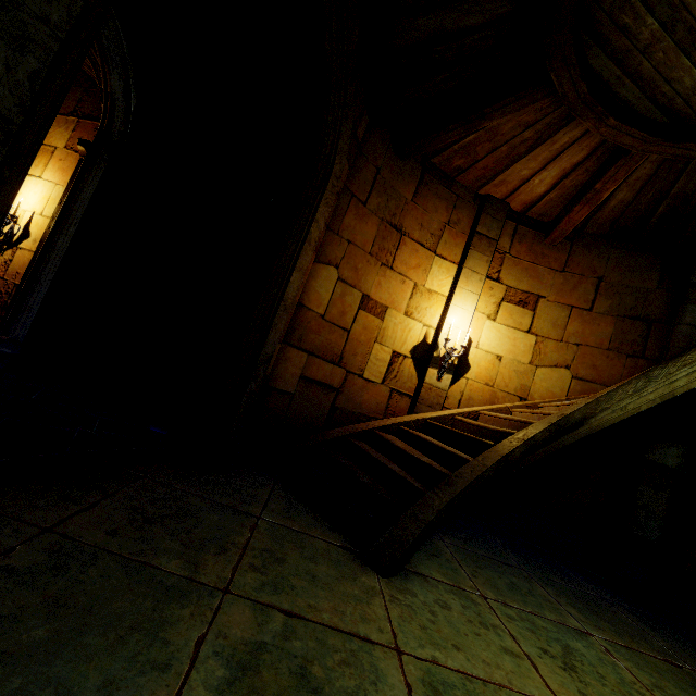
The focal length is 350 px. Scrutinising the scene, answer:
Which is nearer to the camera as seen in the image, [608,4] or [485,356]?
[608,4]

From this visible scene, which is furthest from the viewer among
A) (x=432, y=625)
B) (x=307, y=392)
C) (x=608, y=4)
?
(x=307, y=392)

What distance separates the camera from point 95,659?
144 centimetres

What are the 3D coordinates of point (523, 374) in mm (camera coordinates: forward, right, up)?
(6340, 3200, -485)

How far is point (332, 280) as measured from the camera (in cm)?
535

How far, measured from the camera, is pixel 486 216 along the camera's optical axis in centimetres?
646

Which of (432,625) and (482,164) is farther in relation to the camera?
(482,164)

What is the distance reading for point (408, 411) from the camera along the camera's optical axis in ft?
20.2

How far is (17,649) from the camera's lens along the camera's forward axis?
4.50 feet

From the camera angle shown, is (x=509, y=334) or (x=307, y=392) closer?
(x=307, y=392)

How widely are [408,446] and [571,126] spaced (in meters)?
4.87

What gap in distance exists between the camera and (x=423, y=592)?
9.75ft

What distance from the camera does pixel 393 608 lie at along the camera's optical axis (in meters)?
2.57

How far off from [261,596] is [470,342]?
5.34 m

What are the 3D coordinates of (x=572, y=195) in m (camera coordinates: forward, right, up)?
(5.80, 3.74, 2.55)

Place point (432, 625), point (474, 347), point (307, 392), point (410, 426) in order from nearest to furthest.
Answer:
point (432, 625) → point (307, 392) → point (410, 426) → point (474, 347)

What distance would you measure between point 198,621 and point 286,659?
1.63ft

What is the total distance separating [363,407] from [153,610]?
435 centimetres

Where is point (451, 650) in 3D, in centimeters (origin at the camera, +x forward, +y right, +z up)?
(234, 70, -203)

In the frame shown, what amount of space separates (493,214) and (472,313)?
1.92 meters

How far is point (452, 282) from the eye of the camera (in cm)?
642

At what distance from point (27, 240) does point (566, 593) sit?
9588mm

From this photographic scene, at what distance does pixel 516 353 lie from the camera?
6406 millimetres
